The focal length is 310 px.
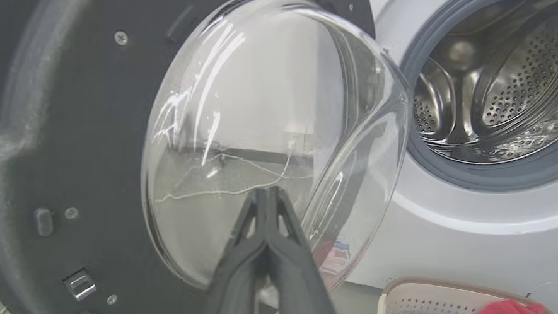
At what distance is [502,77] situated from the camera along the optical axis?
79.6 cm

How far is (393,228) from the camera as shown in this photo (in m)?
0.607

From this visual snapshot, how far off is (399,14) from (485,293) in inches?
19.94

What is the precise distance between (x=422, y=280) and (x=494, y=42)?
2.029 ft

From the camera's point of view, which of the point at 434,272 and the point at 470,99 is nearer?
the point at 434,272

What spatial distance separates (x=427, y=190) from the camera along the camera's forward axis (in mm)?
569

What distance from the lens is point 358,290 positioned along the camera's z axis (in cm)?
71.9

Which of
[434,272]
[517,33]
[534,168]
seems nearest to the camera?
[534,168]

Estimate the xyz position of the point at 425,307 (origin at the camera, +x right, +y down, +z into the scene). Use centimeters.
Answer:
(28.5, 29.3, 58.0)

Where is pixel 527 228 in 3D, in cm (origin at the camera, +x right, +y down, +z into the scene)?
(44.2, 12.7, 53.0)

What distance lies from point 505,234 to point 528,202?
6.9cm

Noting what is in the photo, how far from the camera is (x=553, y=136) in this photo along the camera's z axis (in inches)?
19.74

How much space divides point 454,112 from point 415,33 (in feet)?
1.572

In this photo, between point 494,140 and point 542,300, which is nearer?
point 542,300

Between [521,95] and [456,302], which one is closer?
[456,302]

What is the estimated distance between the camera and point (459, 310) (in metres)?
0.563

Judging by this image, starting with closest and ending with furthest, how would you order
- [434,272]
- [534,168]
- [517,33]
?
[534,168]
[434,272]
[517,33]

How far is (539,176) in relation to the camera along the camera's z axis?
0.500 metres

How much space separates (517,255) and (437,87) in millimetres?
464

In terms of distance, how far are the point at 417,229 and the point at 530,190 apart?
200 mm

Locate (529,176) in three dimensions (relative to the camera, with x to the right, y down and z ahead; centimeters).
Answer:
(42.2, 3.3, 50.5)

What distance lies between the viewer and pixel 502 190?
0.527 metres

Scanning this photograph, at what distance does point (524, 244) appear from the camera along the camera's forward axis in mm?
539
